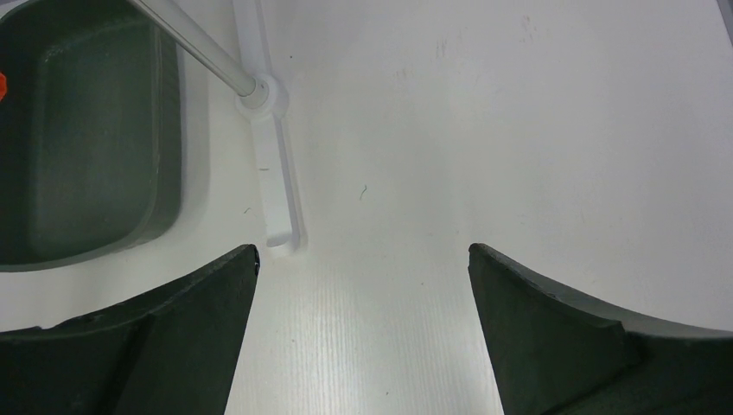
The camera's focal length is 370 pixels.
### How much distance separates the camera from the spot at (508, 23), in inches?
15.7in

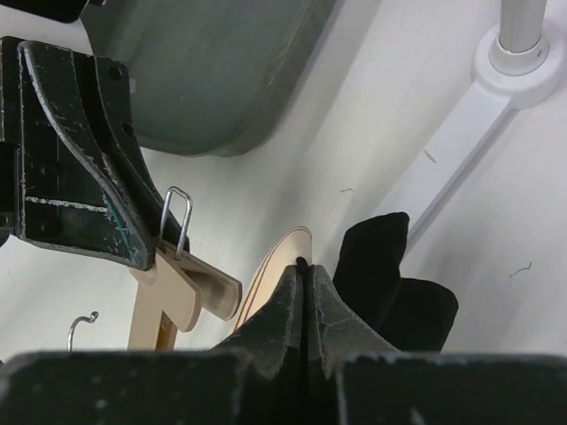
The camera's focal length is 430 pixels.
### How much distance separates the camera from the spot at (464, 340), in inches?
11.0in

